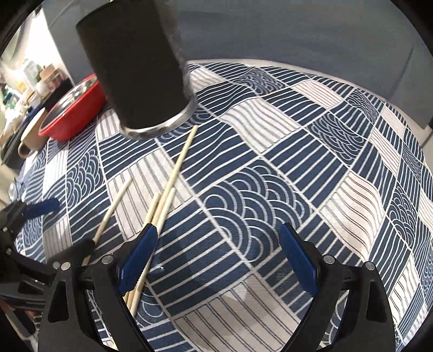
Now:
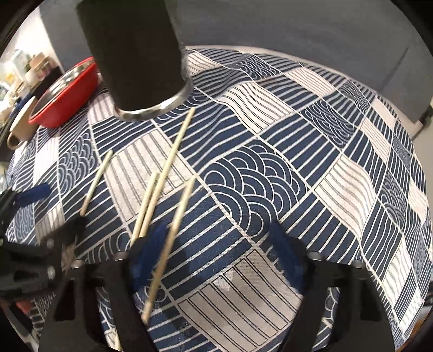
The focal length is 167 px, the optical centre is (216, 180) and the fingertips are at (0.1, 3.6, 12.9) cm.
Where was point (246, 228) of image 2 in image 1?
[245, 252]
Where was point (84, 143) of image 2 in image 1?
[91, 160]
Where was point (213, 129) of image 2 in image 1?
[215, 149]
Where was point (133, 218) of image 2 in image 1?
[134, 237]
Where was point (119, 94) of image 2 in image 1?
[123, 112]
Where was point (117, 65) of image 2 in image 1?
[119, 85]
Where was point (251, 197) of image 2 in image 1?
[252, 221]
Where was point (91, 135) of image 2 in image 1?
[98, 152]
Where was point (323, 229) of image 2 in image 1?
[326, 253]
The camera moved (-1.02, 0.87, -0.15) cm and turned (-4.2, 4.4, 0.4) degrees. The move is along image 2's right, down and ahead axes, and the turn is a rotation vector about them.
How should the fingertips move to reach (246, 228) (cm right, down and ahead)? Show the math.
Match in image 1: (245, 252)
Lens distortion: small
Corrected for the turn = (245, 252) rotated by (4.2, -4.4, -0.4) degrees = (232, 237)
Shift in x = 232 - 246 = -14 px
Pixels from centre = 232 - 216 = 16 px
Depth = (focal length × move right - pixels from centre × move ahead) / shift = (167 × (-1.02) - 16 × (-0.15)) / (-14) = (-170.34 - (-2.4)) / (-14) = -167.94 / (-14) = 12.0 cm
Right of the camera ≈ 2.3 cm
Down from the camera ≈ 3.6 cm
Offset = (right, down, depth) - fingertips = (2.3, 3.6, 12.0) - (0.1, 3.6, 12.9) = (2.2, 0.0, -0.9) cm
Between the fingers? maybe
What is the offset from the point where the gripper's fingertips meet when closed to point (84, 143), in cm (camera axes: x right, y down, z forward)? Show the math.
Match in image 1: (91, 160)
Lens distortion: too large to triangulate
Depth by eye ≈ 16.2 cm
Right of the camera ≈ -16.9 cm
Down from the camera ≈ -4.7 cm
Offset = (right, down, depth) - fingertips = (-16.9, -4.7, 16.2) - (0.1, 3.6, 12.9) = (-17.0, -8.3, 3.3) cm
Between the fingers? no
